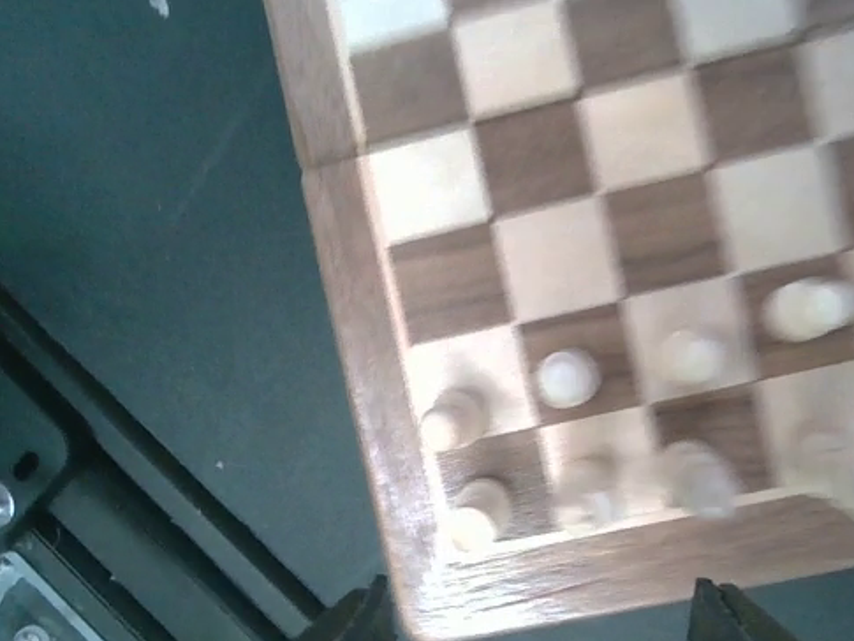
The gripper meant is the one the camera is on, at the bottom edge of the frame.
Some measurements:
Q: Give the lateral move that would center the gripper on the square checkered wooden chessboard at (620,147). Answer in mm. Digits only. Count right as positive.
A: 21
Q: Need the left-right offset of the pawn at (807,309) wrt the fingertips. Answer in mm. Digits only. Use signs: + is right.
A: 63
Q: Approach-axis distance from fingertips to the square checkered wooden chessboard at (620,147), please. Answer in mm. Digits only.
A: 128
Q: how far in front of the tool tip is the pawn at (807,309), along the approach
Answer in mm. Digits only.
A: 85
